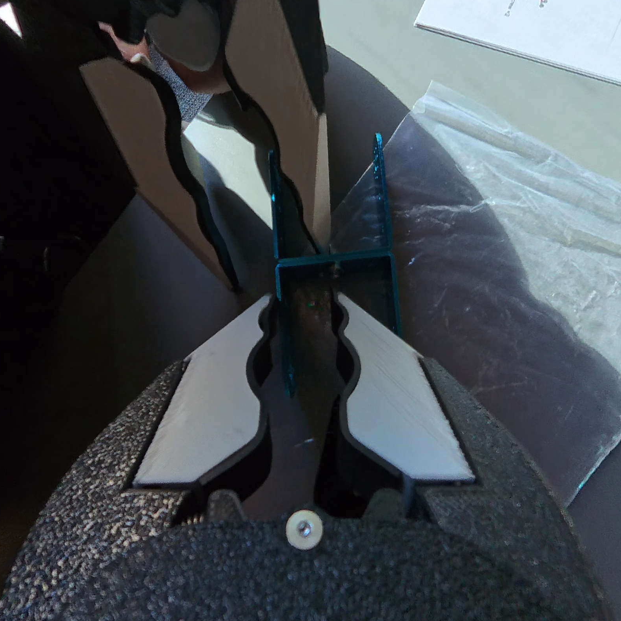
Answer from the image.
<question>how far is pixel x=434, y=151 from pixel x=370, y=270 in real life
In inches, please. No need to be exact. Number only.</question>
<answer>3</answer>
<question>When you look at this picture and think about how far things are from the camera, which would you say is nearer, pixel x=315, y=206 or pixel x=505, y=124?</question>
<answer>pixel x=315, y=206</answer>
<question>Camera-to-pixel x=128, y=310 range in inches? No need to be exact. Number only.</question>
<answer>7</answer>
